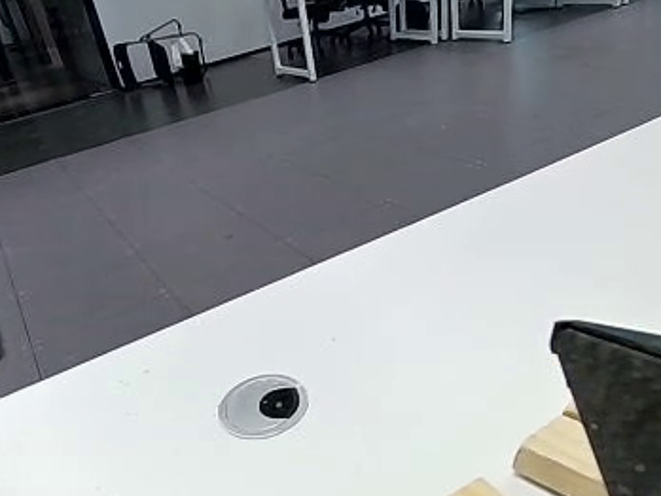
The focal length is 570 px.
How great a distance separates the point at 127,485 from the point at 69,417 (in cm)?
10.1

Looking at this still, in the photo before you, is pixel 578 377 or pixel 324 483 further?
pixel 324 483

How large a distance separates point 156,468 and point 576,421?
0.820 feet

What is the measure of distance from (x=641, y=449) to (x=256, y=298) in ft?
1.584

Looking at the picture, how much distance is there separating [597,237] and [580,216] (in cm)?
4.9

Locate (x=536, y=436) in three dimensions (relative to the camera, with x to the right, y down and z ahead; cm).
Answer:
(11.1, 10.1, 29.8)

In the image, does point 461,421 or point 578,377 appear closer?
point 578,377

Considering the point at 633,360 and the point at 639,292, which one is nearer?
the point at 633,360

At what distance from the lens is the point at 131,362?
0.462 meters

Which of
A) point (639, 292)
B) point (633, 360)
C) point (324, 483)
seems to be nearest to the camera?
point (633, 360)

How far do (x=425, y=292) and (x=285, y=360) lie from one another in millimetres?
140

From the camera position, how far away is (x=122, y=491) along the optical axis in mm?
328

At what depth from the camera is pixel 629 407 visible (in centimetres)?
7.2

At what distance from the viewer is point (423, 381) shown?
0.383 metres

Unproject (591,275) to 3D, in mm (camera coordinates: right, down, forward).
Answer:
(216, 24, 479)

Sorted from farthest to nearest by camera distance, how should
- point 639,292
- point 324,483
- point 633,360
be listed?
point 639,292 > point 324,483 > point 633,360

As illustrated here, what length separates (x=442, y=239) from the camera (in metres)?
0.586

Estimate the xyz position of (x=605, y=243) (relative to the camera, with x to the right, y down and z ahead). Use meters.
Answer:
(0.246, -0.003, 0.526)

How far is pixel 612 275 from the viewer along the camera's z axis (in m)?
0.475

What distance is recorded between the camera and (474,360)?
39.5 centimetres

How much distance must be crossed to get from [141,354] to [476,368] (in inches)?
10.72

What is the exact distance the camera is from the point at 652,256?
0.491 m

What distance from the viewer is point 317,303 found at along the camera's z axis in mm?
508
